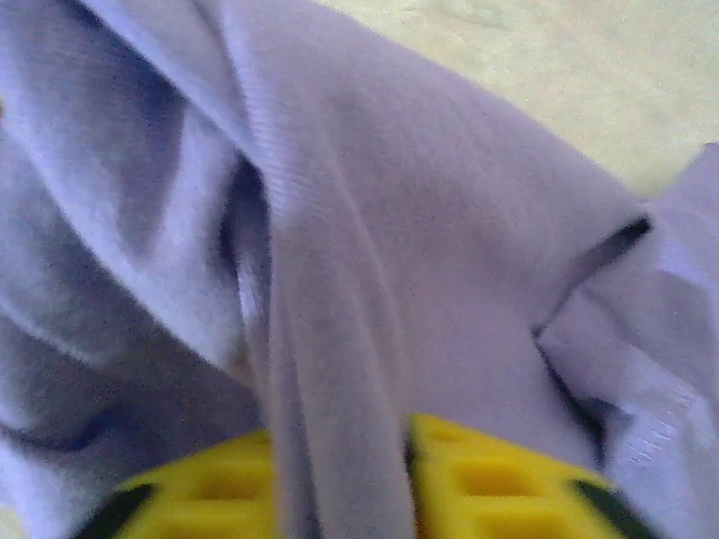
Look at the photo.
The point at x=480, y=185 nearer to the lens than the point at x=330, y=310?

No.

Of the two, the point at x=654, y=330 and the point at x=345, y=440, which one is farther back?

point at x=654, y=330

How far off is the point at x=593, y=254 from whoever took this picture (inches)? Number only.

7

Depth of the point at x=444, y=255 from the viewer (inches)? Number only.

5

